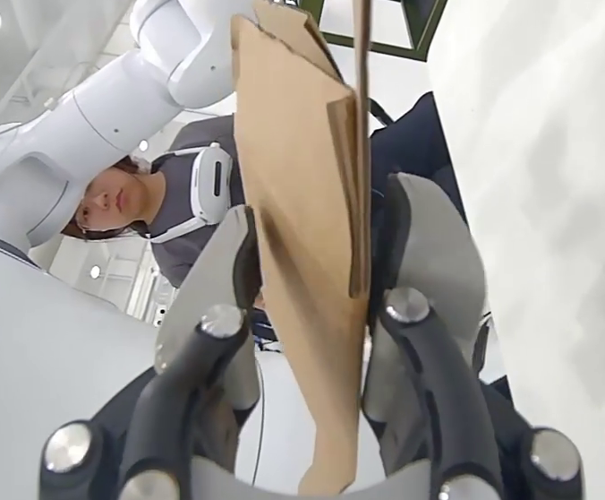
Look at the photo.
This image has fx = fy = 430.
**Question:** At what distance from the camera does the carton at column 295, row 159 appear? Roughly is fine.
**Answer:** Approximately 0.11 meters.

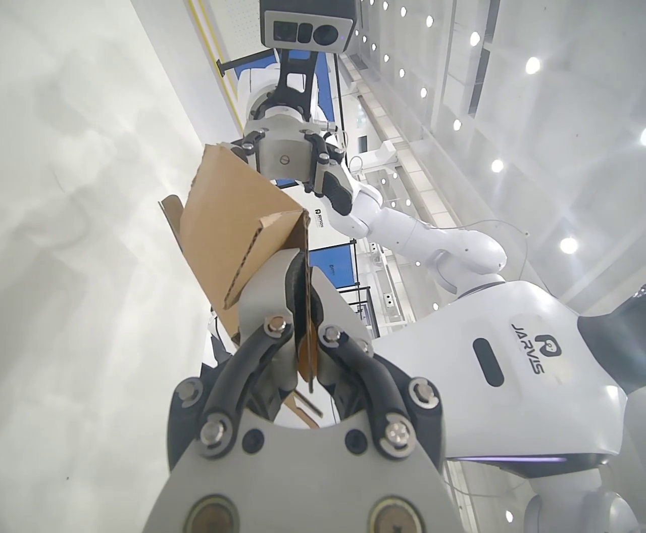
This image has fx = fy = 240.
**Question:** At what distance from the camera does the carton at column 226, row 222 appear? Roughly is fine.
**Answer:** Approximately 0.12 meters.

